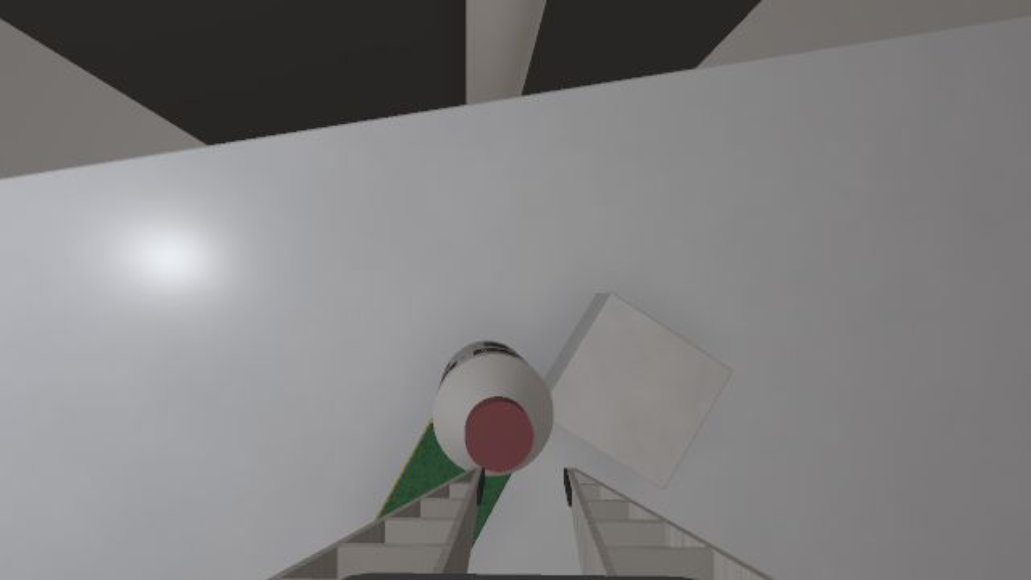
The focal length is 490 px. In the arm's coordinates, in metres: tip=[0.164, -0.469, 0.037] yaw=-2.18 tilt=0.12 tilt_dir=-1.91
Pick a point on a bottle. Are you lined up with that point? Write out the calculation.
Bottle: at (495, 416)
Spot straight below the gripper: (511, 435)
Error right in the image ≈ -0.007 m
Error up in the image ≈ 0.008 m
Image right, in the arm's axes = (cos(yaw), sin(yaw)) = (cos(-2.18), sin(-2.18)) = (-0.572, -0.820)
Image up, in the arm's axes = (-sin(yaw), cos(yaw)) = (0.820, -0.572)
Move = error right × image right + error up × image up = -0.007 × (-0.572, -0.820) + 0.008 × (0.820, -0.572) = (0.011, 0.001) m
Goal = tip + move = (0.164, -0.469) + (0.011, 0.001) = (0.175, -0.468) m
Distance to move = √(0.011² + 0.001²) = 0.011 m
Lined up (within 0.02 m)? 0.011 < 0.02, so yes
